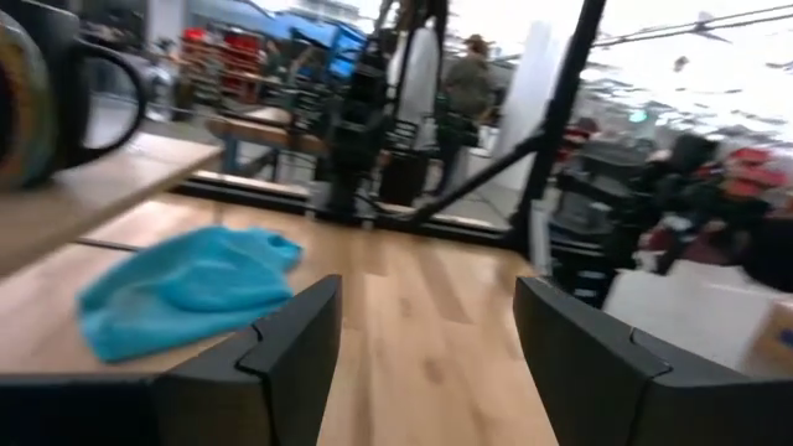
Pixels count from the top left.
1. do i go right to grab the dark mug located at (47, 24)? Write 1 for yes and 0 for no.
0
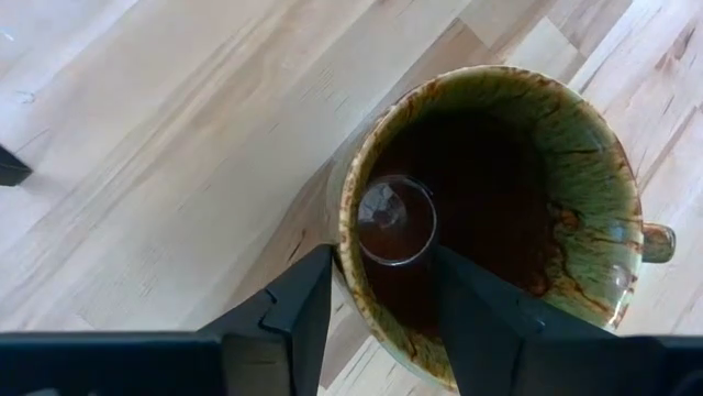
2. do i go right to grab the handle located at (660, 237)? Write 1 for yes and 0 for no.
1
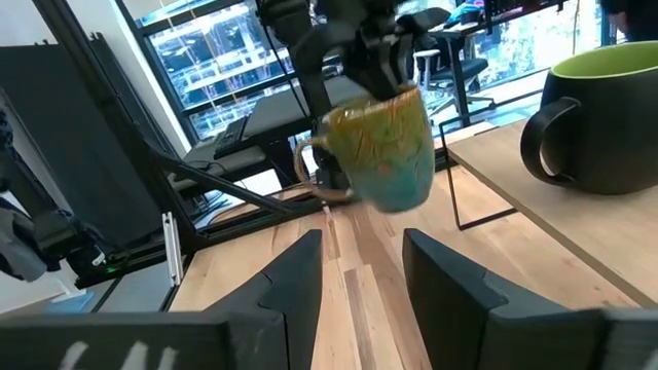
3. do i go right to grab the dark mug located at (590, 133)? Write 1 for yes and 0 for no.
1
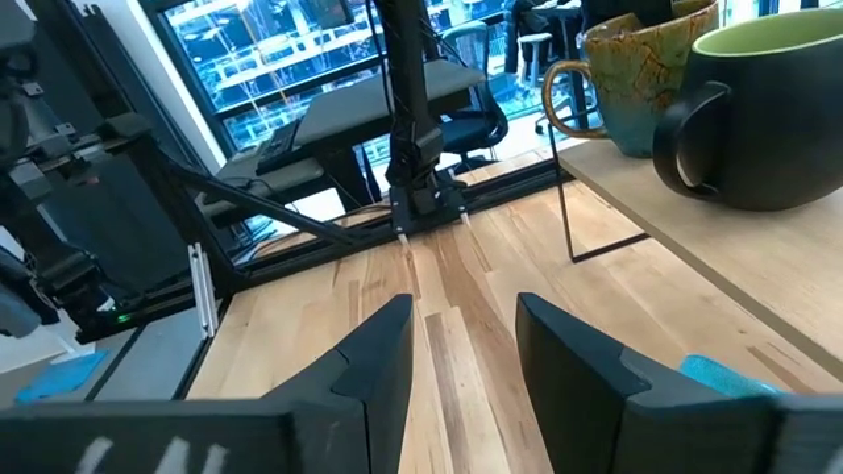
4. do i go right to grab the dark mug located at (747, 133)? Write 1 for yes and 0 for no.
1
